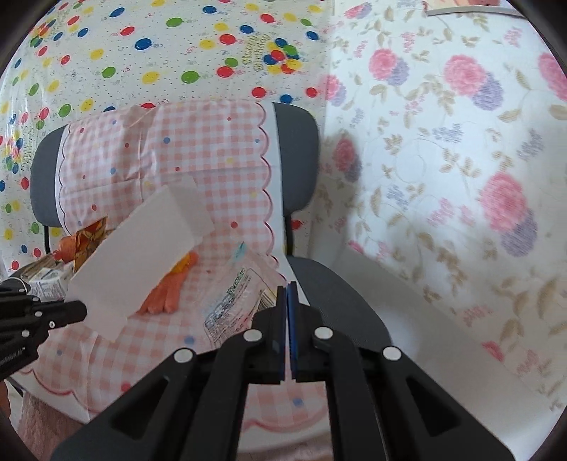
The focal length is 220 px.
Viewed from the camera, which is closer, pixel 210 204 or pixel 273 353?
pixel 273 353

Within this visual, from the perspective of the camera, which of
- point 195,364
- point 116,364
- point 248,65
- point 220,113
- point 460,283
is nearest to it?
point 195,364

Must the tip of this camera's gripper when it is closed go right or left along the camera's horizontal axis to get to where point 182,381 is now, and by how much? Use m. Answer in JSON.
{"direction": "left", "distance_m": 0.032}

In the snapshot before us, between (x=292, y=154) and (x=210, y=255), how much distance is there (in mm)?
285

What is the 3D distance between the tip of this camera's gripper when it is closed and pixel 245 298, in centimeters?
5.9

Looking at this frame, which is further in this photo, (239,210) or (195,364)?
(239,210)

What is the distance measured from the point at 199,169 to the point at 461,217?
1.793 ft

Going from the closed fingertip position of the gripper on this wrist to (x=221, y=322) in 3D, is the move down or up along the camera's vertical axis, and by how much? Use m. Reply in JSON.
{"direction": "down", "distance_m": 0.038}

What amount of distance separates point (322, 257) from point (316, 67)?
0.719 meters

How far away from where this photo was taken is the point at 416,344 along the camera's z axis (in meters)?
0.438

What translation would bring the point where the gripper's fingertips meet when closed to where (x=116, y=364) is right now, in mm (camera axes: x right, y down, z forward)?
(-194, 107, 35)

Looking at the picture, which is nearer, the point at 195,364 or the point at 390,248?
the point at 195,364

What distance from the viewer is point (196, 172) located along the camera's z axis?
40.9cm

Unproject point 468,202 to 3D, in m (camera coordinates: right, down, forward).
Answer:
(0.367, -0.073, 0.311)

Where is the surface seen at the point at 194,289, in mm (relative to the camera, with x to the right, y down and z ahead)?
(-148, 84, 337)

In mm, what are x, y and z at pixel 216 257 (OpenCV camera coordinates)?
(-144, 40, 455)

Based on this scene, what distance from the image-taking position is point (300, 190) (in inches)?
18.62

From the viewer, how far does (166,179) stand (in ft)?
1.278

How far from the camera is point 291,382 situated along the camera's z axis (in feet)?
0.646

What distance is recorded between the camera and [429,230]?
1.344 feet

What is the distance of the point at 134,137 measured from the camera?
0.347 m

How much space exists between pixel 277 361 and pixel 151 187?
0.442 m

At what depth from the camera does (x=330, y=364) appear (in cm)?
6.3

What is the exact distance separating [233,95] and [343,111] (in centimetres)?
35.5

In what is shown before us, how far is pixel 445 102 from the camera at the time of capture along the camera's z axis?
0.301 meters

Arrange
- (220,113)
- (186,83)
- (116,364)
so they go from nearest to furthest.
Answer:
1. (116,364)
2. (220,113)
3. (186,83)

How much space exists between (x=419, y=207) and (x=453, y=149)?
0.527 ft
